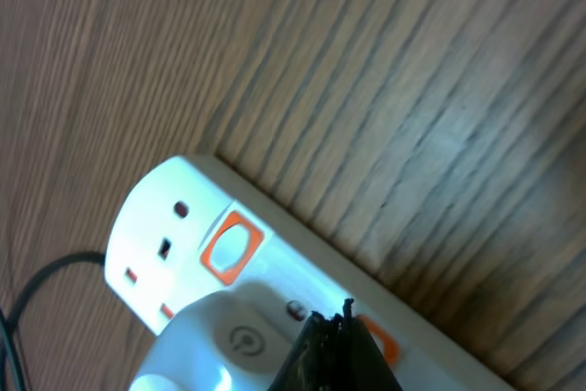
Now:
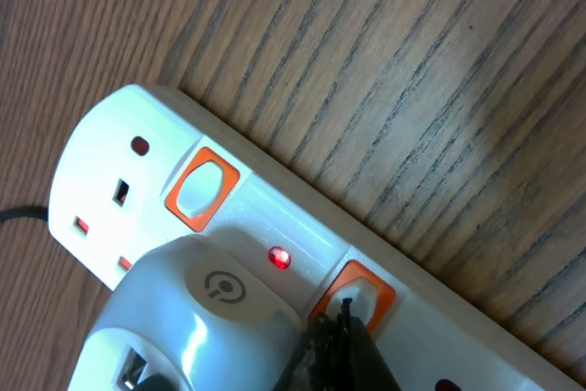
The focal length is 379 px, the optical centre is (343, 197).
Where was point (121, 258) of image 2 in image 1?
[163, 305]
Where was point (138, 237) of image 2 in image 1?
[177, 288]
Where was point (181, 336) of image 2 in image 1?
[210, 386]
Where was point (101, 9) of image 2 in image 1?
[154, 89]
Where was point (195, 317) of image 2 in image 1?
[222, 368]
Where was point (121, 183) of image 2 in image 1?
[165, 240]
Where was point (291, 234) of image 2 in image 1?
[306, 289]
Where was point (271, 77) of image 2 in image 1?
[293, 147]
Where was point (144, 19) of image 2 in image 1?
[188, 97]
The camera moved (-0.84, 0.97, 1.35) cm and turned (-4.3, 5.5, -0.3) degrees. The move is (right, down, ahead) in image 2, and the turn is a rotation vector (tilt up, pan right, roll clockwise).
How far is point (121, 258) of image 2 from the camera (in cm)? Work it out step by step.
Match in image 1: (163, 305)
Lens distortion: small
Without the rotation = (163, 305) rotated by (4.3, -5.5, 0.3) degrees = (120, 279)
Parallax in y = 279 - 258 = 21 px
Pixels from centre = 279 - 197 = 82 px
Depth = (focal length * move down - pixels from centre * move ahead) / parallax = (379 * 0.97 - 82 * 1.35) / 21 = (367.63 - 110.7) / 21 = 256.93 / 21 = 12.2 cm
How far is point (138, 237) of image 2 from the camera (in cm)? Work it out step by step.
Match in image 1: (177, 288)
Lens distortion: small
Without the rotation = (177, 288) rotated by (4.3, -5.5, 0.3) degrees = (134, 261)
Parallax in y = 261 - 237 = 24 px
Pixels from centre = 261 - 197 = 64 px
Depth = (focal length * move down - pixels from centre * move ahead) / parallax = (379 * 0.97 - 64 * 1.35) / 24 = (367.63 - 86.4) / 24 = 281.23 / 24 = 11.7 cm
